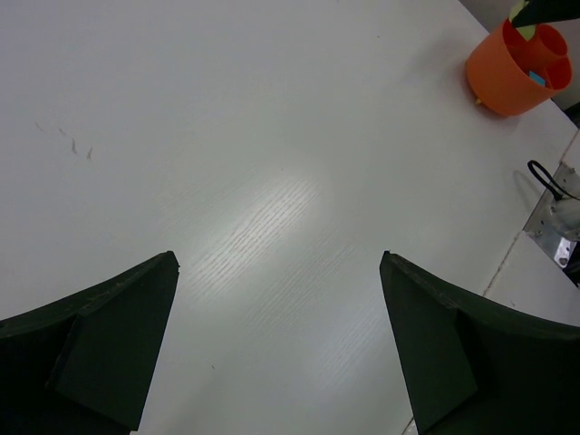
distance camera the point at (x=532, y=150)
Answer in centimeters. 63.7 centimeters
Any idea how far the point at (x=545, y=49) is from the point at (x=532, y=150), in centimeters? 17.5 centimeters
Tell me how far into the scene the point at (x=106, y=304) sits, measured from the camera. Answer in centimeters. 9.4 centimeters
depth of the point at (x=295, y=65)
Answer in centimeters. 51.5 centimeters
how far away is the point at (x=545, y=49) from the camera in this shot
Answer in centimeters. 53.9 centimeters
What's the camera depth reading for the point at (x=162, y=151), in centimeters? 40.8 centimeters
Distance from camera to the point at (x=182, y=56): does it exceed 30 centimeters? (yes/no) yes
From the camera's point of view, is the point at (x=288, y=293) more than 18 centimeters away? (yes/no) yes
